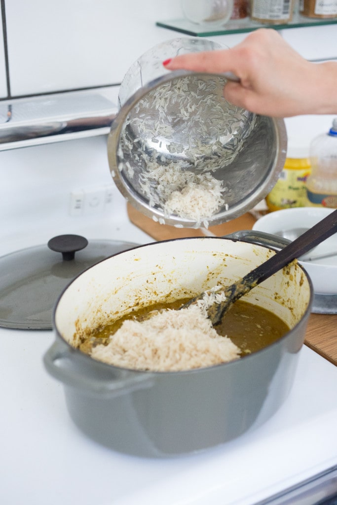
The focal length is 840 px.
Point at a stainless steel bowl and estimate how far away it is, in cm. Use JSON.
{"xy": [194, 148], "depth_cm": 103.7}
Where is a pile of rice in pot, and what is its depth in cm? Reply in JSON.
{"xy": [168, 341], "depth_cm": 88.7}
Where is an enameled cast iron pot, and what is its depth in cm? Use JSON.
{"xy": [175, 393], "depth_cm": 78.9}
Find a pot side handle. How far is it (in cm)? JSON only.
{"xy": [88, 379], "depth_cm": 78.1}
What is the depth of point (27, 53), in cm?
116.7
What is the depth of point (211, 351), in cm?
87.1
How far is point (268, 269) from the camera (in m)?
0.973
